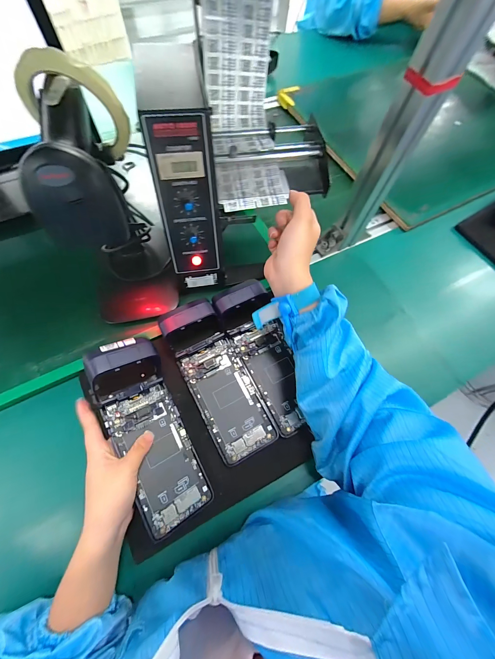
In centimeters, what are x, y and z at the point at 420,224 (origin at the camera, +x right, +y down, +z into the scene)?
(33.8, -20.7, 52.3)

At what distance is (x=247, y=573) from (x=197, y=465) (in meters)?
0.13

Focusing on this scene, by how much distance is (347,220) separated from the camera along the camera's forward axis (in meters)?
0.46

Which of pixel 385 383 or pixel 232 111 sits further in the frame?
pixel 232 111

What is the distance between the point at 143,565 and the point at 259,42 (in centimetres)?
61.9

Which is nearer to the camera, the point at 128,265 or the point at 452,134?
the point at 128,265

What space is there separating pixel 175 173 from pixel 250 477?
384 millimetres

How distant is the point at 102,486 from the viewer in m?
0.27

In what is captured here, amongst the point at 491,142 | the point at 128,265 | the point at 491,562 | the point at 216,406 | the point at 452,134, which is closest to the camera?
the point at 491,562

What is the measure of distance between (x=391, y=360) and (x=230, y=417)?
34.8cm

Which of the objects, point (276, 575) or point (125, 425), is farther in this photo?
point (125, 425)

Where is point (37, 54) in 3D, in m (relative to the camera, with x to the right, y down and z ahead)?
(-0.186, -0.243, 0.236)

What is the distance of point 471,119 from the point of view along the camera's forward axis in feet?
2.85

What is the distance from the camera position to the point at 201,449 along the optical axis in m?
0.36

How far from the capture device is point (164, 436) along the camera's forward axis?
0.33 metres

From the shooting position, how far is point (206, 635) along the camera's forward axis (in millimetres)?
193

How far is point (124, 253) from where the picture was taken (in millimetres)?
425

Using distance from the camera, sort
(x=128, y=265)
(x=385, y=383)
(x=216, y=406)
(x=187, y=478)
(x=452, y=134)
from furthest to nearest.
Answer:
(x=452, y=134) → (x=128, y=265) → (x=216, y=406) → (x=187, y=478) → (x=385, y=383)

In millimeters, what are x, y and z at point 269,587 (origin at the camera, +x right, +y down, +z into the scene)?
(17, 199, 206)

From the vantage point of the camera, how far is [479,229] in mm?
557

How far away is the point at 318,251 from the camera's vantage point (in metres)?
0.50

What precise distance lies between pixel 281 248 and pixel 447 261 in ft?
1.61

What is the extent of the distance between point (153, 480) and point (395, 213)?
62.8 cm
